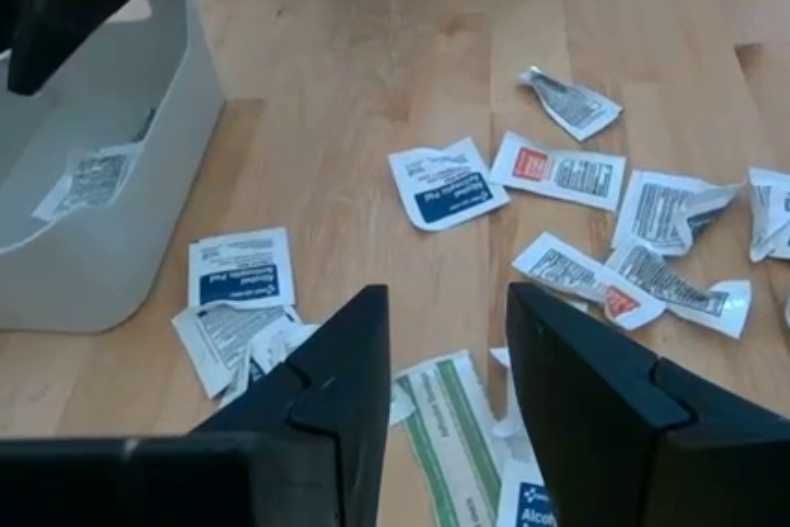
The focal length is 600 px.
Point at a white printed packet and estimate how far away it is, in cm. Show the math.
Position in the image: (449, 193)
Edges: (402, 197), (484, 169)
Span in the image = sqrt((484 - 402)**2 + (197 - 169)**2) = 87 px
Real span ~ 4.5 cm
Depth = focal length * real span / span in the image = 600 * 4.5 / 87 = 31.0 cm
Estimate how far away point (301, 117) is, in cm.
36.5
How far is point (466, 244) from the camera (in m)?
0.29
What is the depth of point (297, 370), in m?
0.07
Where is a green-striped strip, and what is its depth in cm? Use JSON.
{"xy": [421, 442], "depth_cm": 23.4}
